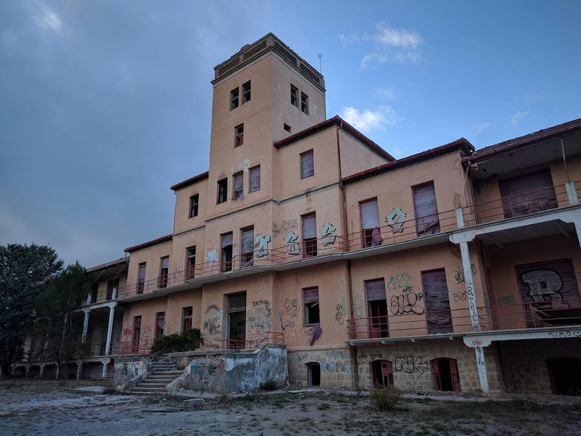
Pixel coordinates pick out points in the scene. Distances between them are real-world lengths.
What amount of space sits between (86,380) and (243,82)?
68.9 ft

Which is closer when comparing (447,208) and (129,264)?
(447,208)

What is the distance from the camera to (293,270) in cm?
2080

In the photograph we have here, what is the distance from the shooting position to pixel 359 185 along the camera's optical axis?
65.0ft

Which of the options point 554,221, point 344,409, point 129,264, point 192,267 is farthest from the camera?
point 129,264

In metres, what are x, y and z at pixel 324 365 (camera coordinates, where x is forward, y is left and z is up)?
(18.27, -1.43, -6.23)

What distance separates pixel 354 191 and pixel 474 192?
202 inches

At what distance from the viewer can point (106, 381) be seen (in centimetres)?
2470

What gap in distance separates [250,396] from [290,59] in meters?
19.6

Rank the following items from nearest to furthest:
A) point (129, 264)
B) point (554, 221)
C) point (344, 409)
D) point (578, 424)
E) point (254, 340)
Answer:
point (578, 424), point (344, 409), point (554, 221), point (254, 340), point (129, 264)

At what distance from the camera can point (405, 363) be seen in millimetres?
16359

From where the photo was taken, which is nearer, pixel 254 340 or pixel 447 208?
pixel 447 208

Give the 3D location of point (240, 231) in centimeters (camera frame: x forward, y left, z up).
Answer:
(2303, 266, -72)

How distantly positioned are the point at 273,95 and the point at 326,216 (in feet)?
26.9

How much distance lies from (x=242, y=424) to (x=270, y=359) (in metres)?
8.93

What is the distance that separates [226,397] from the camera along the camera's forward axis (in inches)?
559

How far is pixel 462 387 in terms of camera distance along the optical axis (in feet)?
49.0

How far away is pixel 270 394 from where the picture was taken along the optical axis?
15.4 meters

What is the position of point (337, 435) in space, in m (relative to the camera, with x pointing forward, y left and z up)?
(8.06, -0.87, -4.04)

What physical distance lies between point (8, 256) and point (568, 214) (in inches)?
1319

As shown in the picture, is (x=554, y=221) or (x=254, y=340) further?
(x=254, y=340)

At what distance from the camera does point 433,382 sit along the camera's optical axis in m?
15.6

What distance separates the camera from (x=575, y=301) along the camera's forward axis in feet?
48.6
